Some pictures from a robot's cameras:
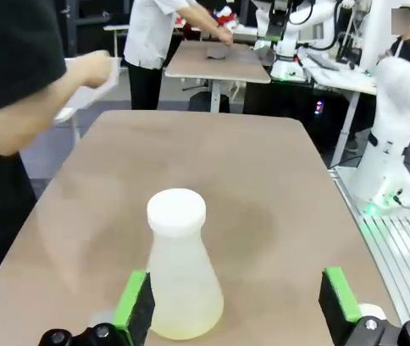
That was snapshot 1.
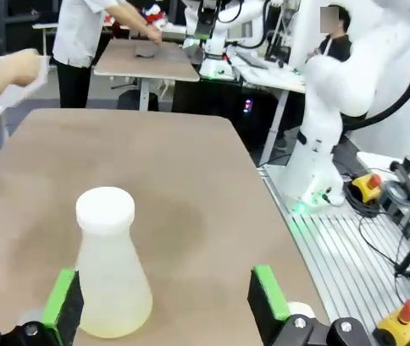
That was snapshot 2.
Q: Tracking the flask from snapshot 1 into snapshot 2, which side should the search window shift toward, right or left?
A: Left.
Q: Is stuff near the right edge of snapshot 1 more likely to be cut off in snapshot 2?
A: No.
